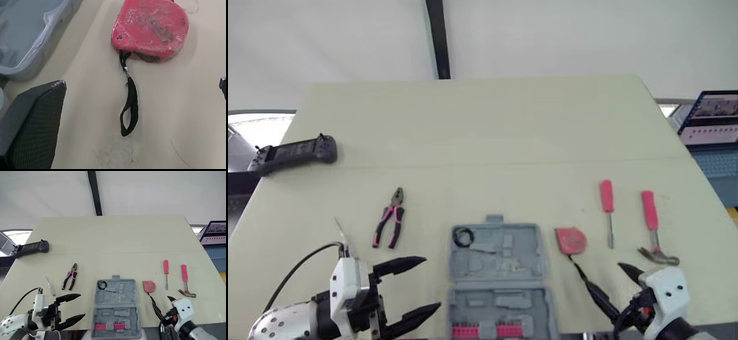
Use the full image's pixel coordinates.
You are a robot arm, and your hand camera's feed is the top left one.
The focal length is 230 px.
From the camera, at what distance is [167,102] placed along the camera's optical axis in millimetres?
170

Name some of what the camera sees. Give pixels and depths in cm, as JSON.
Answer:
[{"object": "tape measure", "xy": [152, 26], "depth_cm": 17.7}]

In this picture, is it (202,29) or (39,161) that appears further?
(202,29)

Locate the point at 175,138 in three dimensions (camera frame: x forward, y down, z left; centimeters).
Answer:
(16.0, 3.7, -4.3)

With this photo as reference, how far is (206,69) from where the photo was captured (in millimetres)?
180

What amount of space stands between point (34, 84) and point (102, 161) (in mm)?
76

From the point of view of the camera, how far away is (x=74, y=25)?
19.8cm

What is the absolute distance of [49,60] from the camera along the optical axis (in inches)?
7.27

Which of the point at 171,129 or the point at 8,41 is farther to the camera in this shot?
the point at 8,41

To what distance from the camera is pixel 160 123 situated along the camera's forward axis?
164mm

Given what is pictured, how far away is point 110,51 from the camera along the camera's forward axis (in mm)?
187

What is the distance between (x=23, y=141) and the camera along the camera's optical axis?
0.214 feet

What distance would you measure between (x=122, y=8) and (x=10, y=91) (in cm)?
10.9

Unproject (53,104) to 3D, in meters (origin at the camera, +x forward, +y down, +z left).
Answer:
(0.089, 0.008, 0.023)

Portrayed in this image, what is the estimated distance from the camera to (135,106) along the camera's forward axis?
0.547ft

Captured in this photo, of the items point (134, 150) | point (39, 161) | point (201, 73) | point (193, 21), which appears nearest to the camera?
point (39, 161)

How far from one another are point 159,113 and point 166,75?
0.032 meters

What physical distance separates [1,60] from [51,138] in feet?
0.386
